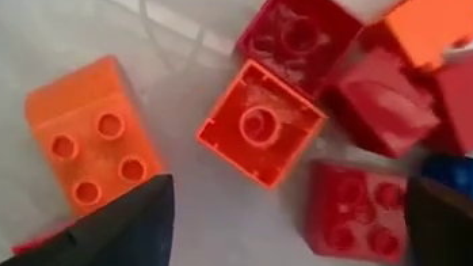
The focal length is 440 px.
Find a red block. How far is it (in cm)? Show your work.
Pixel: (297, 37)
Edge pixels: (261, 8), (339, 60)
Size in pixels = √((339 − 261)² + (60 − 8)²) = 94 px
True size ≈ 3.1 cm
Distance from the camera = focal length × true size / size in pixels = 440 × 3.1 / 94 = 14.5 cm
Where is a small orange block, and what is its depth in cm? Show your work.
Pixel: (258, 130)
Edge pixels: (222, 98), (300, 152)
Size in pixels = √((300 − 222)² + (152 − 98)²) = 95 px
True size ≈ 3.1 cm
Distance from the camera = focal length × true size / size in pixels = 440 × 3.1 / 95 = 14.4 cm
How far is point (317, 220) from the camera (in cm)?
15.4
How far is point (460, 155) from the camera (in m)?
0.146
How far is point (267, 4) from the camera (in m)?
0.143
